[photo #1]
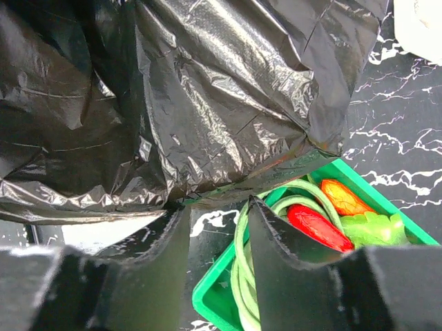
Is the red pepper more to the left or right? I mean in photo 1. right
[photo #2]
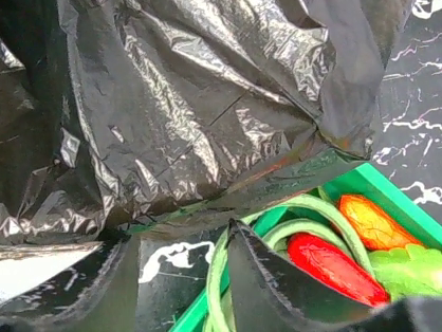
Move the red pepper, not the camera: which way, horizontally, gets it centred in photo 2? left
